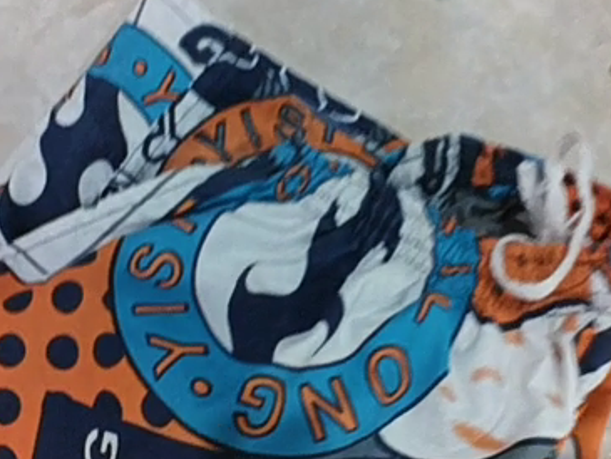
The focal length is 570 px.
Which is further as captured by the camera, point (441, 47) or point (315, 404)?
point (441, 47)

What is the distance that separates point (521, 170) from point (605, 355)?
0.085 meters

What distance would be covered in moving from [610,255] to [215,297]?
5.68 inches

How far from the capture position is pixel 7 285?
196mm

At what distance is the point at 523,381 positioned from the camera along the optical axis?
0.187 metres

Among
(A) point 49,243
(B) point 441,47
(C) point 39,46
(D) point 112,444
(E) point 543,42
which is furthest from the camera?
(E) point 543,42

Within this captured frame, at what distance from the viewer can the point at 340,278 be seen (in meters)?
0.209

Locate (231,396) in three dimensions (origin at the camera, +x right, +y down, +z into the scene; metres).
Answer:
(-0.024, 0.053, 0.177)

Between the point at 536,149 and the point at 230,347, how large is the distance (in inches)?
8.94

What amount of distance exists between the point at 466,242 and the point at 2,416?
0.185 meters

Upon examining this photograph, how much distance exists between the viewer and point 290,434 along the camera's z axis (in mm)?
175

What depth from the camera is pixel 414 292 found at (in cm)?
20.7

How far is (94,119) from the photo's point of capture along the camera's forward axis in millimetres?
240

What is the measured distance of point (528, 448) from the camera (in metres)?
0.173

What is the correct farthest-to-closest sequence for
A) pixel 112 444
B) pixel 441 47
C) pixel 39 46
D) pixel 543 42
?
pixel 543 42, pixel 441 47, pixel 39 46, pixel 112 444

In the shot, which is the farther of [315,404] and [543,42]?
[543,42]

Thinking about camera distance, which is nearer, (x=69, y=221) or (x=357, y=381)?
(x=357, y=381)

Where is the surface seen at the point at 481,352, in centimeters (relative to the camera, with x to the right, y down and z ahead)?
(6.3, 4.4, 19.5)

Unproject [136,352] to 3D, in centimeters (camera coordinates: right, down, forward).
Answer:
(-5.7, 4.1, 18.2)

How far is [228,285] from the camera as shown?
0.207 meters

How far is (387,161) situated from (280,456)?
14.0cm

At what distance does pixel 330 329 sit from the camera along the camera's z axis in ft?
0.645

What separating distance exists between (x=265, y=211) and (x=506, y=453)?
0.420 feet
